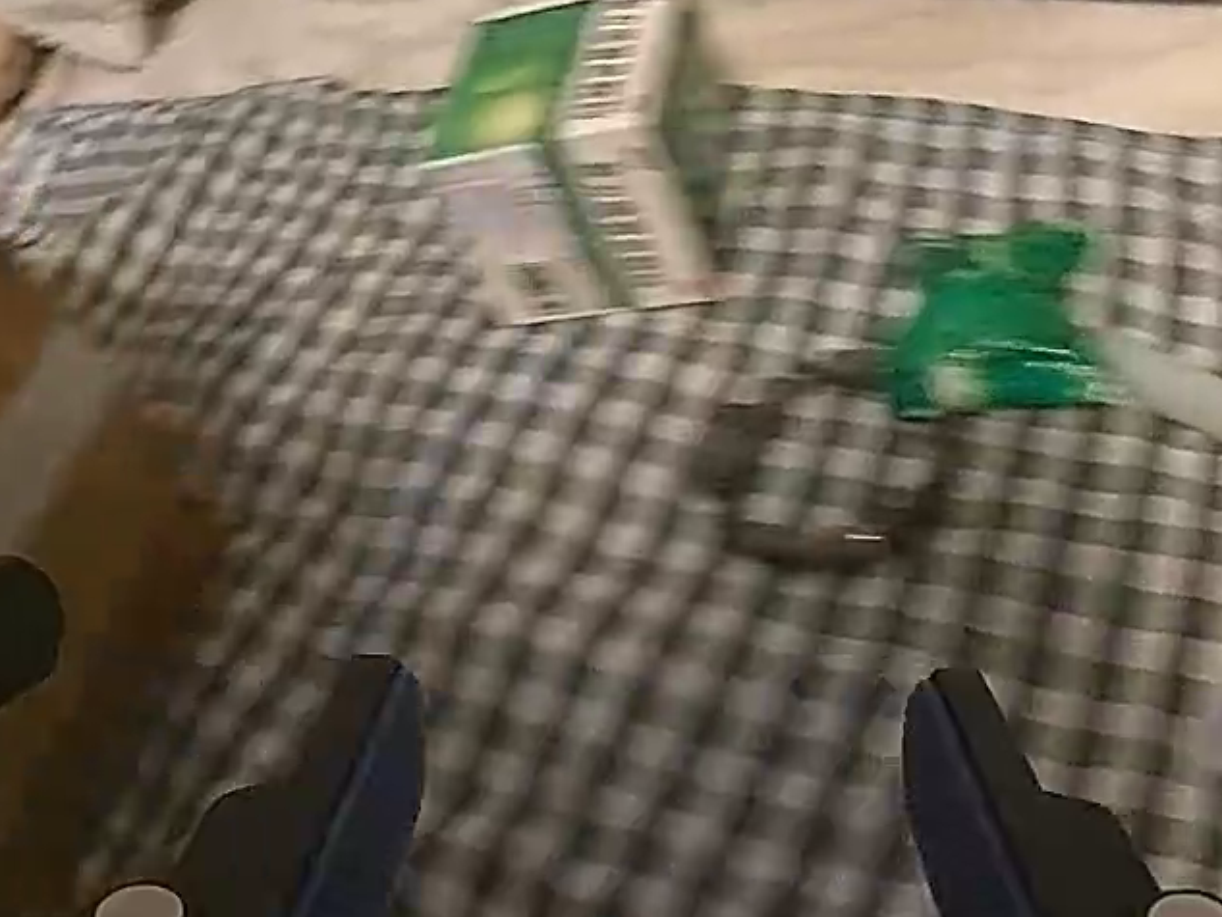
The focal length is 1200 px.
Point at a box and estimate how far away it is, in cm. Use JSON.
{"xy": [576, 151], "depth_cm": 34.3}
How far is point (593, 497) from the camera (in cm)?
34.7
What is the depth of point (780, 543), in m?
0.323
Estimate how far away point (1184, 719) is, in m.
0.258
